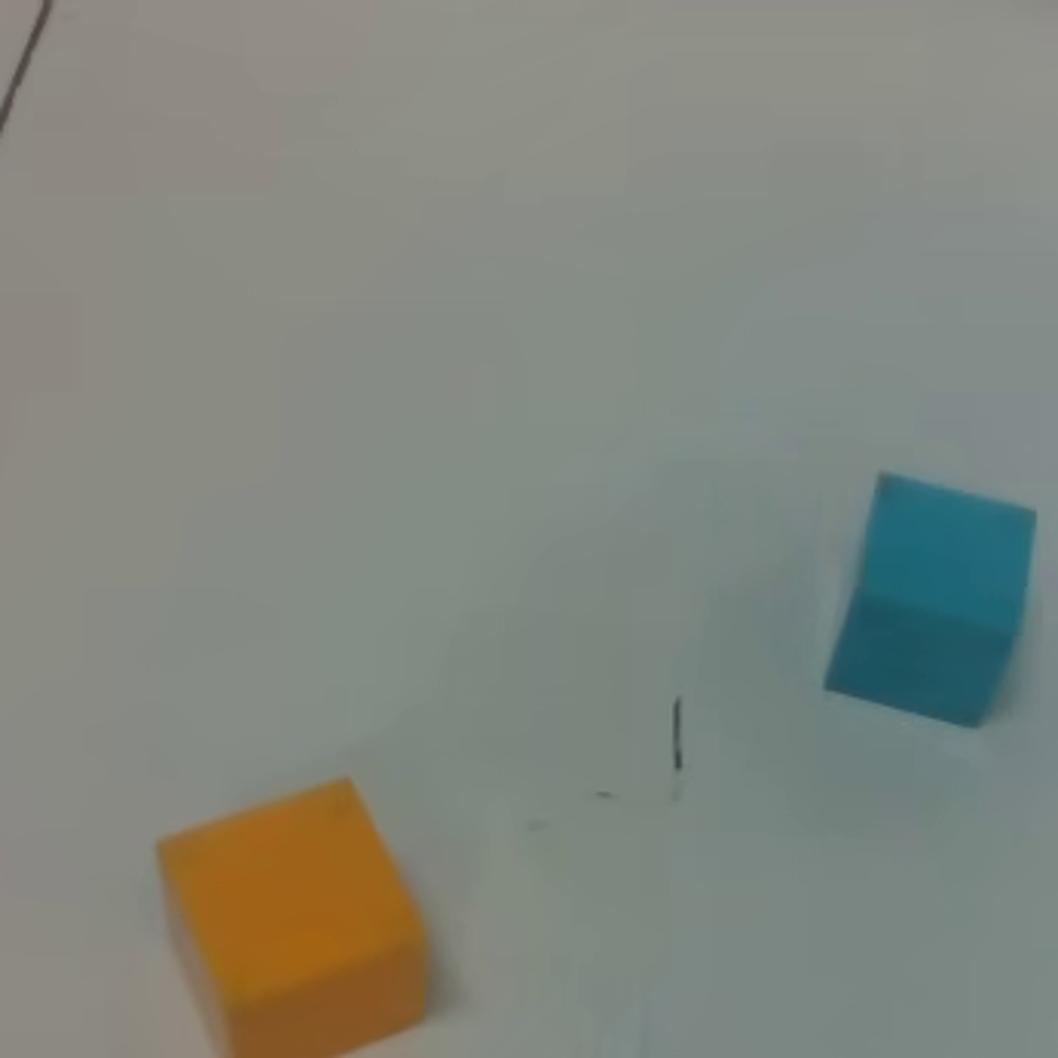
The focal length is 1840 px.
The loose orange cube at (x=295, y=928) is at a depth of 35.7 centimetres.
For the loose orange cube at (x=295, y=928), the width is 4.3 centimetres.
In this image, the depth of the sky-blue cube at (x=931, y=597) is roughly 43.4 centimetres.
